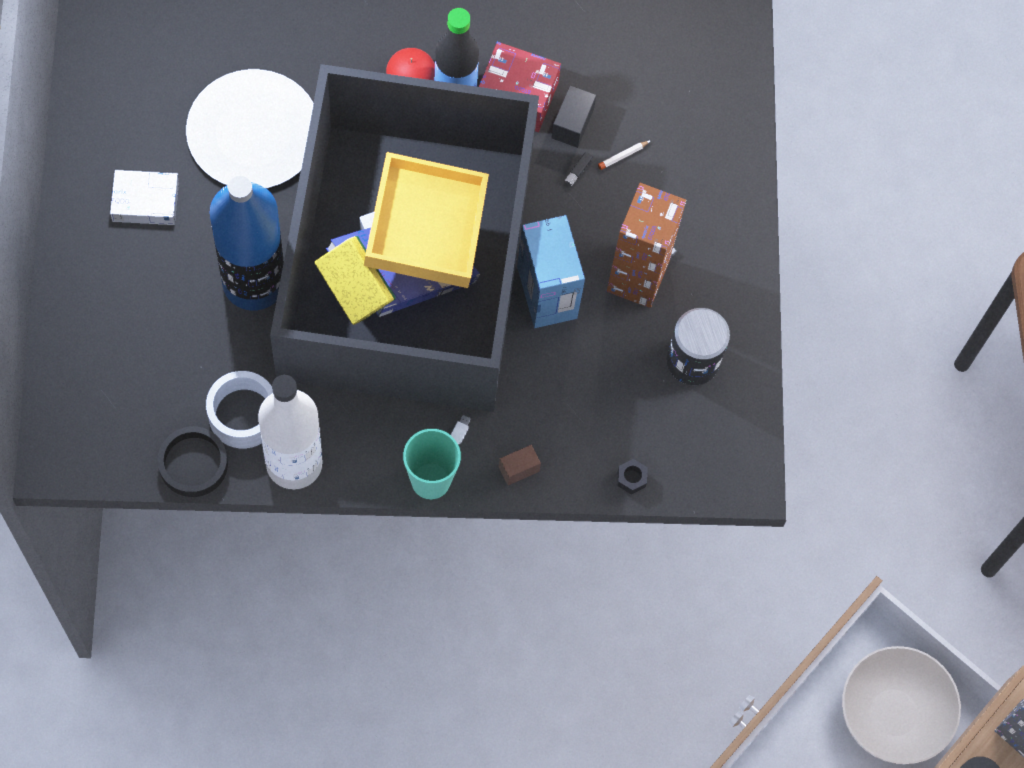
Q: For the log: distance between the plug at (579, 168) and the tray at (426, 220)? [m]
A: 0.29 m.
Q: Distance of the box at (144, 197) relative to the cup at (431, 462)? [m]
A: 0.55 m.
Q: Which sits closer to the camera, point (435, 530) or the cup at (431, 462), in this frame?
A: The cup at (431, 462).
